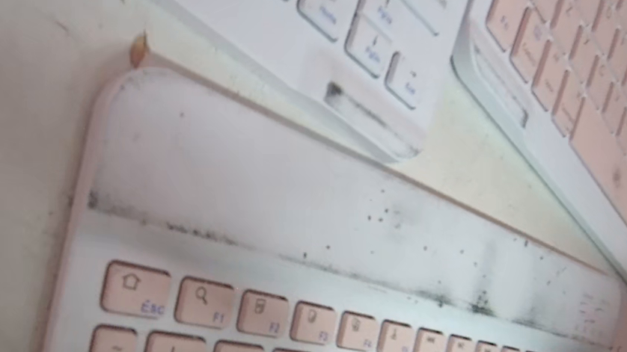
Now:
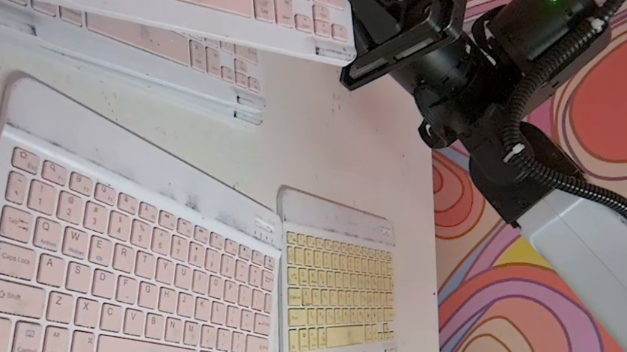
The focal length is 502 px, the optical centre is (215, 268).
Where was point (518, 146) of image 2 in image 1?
out of view
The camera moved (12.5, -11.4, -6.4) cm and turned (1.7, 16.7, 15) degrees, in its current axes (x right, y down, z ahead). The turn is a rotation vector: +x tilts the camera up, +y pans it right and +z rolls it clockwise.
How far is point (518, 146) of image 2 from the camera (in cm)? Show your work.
Same point in image 1: out of view, so can't triangulate
Estimated depth ≈ 38.3 cm
